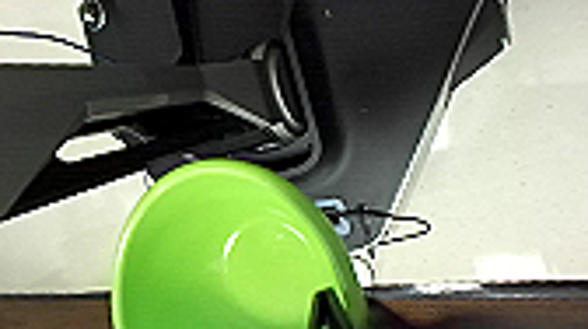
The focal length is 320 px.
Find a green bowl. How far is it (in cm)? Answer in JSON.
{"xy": [232, 257], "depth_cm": 18.8}
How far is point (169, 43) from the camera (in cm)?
52.2
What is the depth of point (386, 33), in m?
0.374
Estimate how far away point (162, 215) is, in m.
0.171
